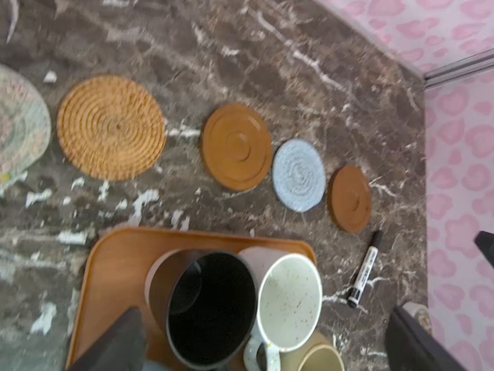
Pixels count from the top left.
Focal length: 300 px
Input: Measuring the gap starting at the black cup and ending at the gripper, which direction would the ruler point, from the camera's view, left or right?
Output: right
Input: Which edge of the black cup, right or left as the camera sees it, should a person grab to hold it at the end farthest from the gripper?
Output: left
